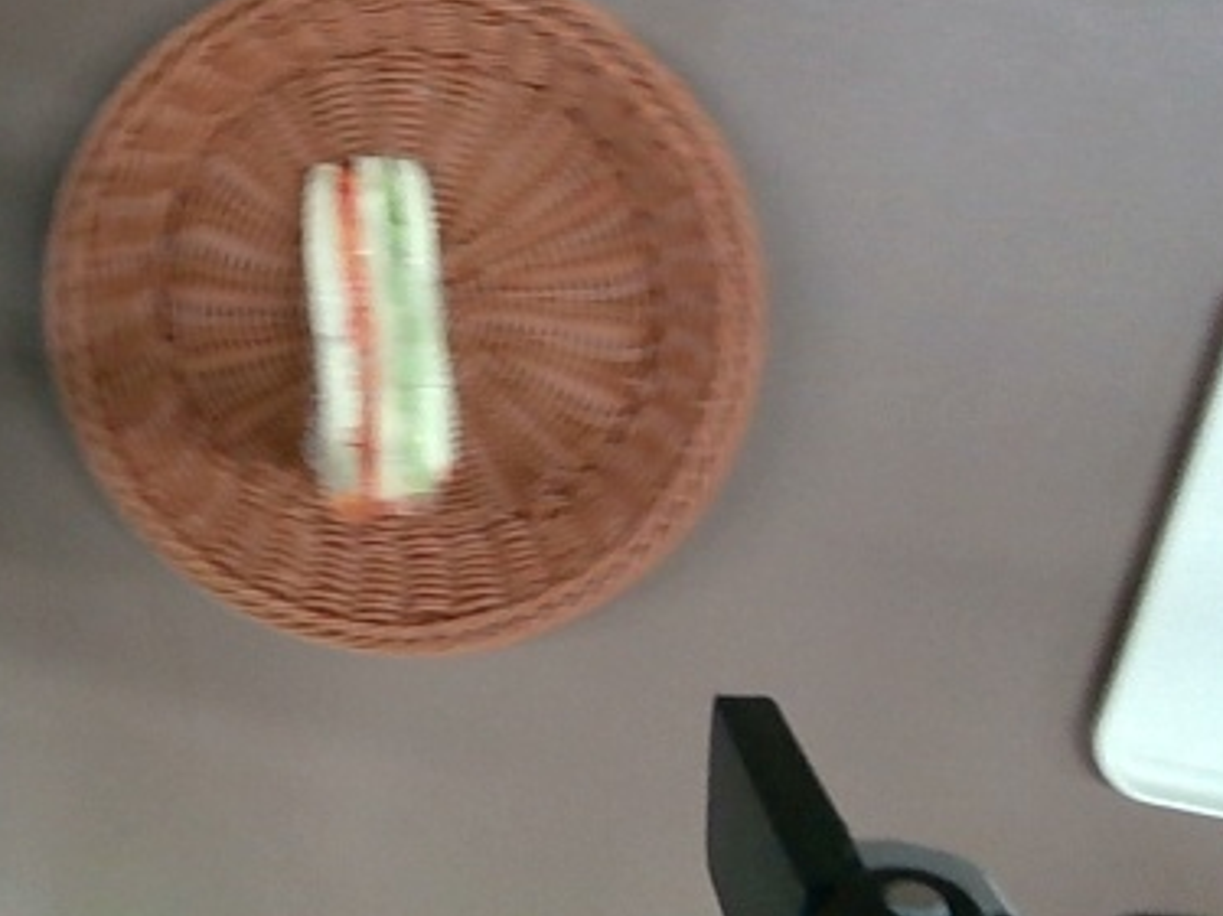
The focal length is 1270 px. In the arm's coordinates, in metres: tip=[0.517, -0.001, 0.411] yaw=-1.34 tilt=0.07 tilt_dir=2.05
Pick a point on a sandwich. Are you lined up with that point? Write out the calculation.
Sandwich: pixel (376, 330)
Going straight down, the gripper lands at: (475, 263)
Gap right in the picture ≈ -0.035 m
Gap up in the picture ≈ -0.015 m
Picture right, in the arm's axes = (cos(yaw), sin(yaw)) = (cos(-1.34), sin(-1.34)) = (0.229, -0.973)
Picture up, in the arm's axes = (-sin(yaw), cos(yaw)) = (0.973, 0.229)
Move = gap right × picture right + gap up × picture up = -0.035 × (0.229, -0.973) + (-0.015) × (0.973, 0.229) = (-0.023, 0.031) m
Target = tip + move = (0.517, -0.001) + (-0.023, 0.031) = (0.494, 0.030) m
Distance to move = √((-0.023)² + 0.031²) = 0.039 m
Lined up (within 0.02 m)? 0.039 ≥ 0.02, so no
